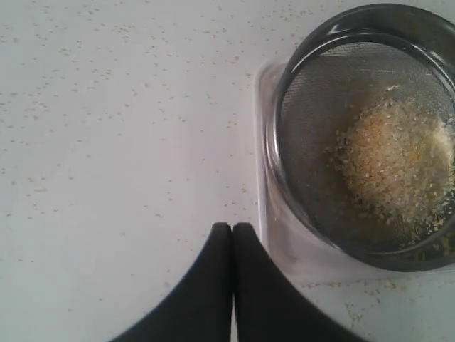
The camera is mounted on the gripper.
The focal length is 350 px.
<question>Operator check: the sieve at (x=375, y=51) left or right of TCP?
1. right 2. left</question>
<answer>1.</answer>
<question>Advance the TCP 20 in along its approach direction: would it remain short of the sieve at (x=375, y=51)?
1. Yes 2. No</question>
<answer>2.</answer>
